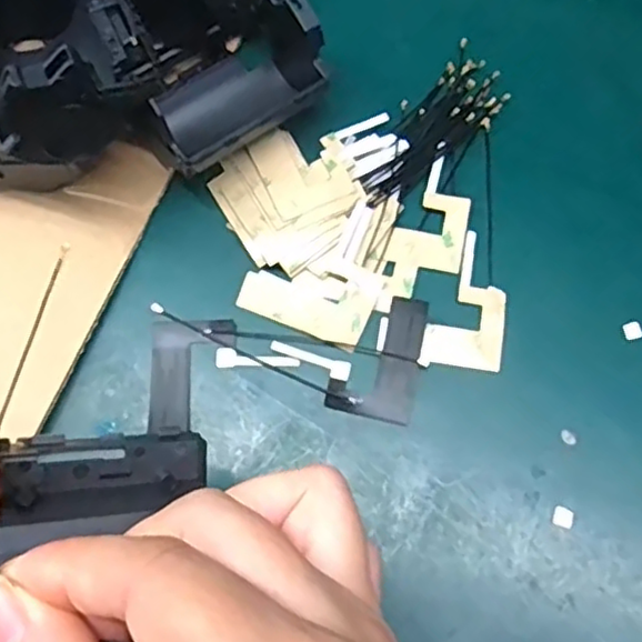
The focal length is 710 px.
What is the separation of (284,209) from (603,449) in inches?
5.38

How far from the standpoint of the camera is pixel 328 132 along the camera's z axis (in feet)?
0.876

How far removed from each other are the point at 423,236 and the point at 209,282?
80 mm

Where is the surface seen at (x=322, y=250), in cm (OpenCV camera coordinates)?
(0.1, -2.5, 25.4)

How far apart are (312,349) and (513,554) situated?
9.4 centimetres

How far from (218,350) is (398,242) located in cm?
7.5

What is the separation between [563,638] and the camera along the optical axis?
0.222 meters

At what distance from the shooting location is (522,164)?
0.271 m

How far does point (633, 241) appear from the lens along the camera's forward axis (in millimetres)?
263

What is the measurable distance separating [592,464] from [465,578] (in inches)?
2.23

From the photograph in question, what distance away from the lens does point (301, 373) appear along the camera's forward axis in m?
0.248

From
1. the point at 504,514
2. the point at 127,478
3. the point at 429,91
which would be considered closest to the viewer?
the point at 127,478

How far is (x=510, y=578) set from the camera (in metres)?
0.228

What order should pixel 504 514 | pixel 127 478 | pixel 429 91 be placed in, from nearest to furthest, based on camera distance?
pixel 127 478 < pixel 504 514 < pixel 429 91

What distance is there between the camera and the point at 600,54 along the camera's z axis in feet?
0.930

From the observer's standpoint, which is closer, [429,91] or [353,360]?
[353,360]

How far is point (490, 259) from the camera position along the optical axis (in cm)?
25.9

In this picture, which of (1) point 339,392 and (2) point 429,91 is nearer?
(1) point 339,392

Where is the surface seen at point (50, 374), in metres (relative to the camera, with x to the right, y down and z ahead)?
(-0.092, 0.018, 0.243)

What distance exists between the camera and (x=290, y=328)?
0.821 feet

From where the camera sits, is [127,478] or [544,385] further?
[544,385]

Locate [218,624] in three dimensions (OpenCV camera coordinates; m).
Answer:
(-0.018, 0.052, 0.124)

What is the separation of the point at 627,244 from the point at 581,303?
3.0cm
